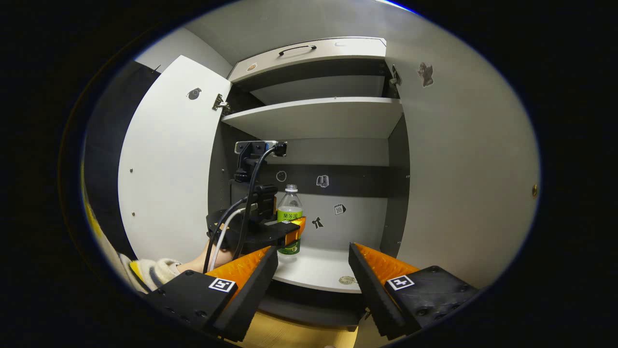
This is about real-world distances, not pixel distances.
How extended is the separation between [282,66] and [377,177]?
1.590 feet

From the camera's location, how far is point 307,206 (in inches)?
21.32

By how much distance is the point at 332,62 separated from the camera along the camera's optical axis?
0.972 feet

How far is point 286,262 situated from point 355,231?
0.261m

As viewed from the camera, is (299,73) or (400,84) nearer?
(400,84)

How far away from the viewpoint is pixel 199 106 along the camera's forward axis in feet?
0.932

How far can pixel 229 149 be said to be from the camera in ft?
1.400

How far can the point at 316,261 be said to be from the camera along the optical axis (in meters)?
0.389

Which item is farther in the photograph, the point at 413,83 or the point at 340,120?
the point at 340,120

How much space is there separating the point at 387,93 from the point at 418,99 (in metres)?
0.279

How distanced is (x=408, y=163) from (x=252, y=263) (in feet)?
0.996

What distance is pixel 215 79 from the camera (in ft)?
0.987

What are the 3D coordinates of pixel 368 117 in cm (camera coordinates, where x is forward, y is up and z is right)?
(33.8, 17.0, 14.4)

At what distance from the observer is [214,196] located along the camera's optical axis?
1.244 feet

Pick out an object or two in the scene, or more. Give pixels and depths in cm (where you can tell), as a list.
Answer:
- small round disc [347, 280]: 28.7 cm
- bottle [289, 212]
- drawer handle [297, 48]

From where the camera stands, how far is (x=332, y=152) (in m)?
0.526

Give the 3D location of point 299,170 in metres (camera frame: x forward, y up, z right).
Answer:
(0.556, 0.028, -0.039)

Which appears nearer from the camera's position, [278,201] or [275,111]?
[275,111]
